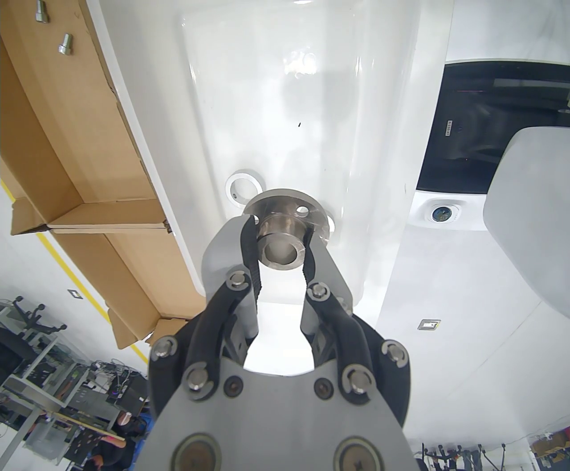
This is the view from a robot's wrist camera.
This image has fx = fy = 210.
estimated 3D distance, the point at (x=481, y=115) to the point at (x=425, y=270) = 904 mm.
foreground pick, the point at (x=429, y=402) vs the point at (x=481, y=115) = The point at (x=481, y=115).
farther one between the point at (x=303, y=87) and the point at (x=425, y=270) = The point at (x=425, y=270).
